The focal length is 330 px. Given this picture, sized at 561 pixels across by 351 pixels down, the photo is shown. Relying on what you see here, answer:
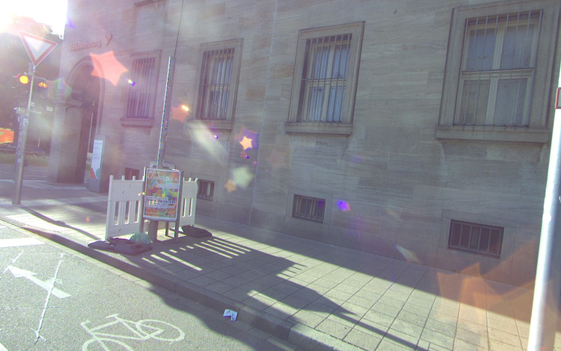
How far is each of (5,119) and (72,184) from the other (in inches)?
1487

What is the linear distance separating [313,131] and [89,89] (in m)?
11.9

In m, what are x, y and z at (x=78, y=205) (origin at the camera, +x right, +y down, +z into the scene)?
(-5.54, 0.80, 8.95)

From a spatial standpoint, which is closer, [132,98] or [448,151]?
[448,151]

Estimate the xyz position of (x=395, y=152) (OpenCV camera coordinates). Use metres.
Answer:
(2.33, -0.44, 6.65)

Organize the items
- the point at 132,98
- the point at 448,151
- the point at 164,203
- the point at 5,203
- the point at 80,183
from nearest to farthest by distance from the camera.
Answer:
the point at 164,203, the point at 448,151, the point at 5,203, the point at 132,98, the point at 80,183

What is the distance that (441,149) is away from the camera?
6217 millimetres

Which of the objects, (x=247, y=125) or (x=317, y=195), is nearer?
(x=317, y=195)

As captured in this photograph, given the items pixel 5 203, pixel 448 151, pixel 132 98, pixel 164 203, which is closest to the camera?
pixel 164 203

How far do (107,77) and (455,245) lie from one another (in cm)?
1232

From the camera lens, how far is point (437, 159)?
6.23 metres

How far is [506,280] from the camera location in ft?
18.1

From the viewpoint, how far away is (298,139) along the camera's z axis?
783cm

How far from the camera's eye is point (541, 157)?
544cm

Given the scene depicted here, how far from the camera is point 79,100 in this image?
14.0 meters

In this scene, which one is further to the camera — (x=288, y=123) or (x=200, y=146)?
(x=200, y=146)

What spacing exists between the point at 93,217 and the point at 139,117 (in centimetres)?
429

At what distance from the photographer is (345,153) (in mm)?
7203

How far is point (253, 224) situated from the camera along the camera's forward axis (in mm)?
8304

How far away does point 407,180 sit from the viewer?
6477 mm

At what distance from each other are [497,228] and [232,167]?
606 cm

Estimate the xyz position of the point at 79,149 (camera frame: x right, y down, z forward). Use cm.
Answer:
(-887, -109, 1439)

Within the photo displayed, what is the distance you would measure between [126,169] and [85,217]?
3989mm
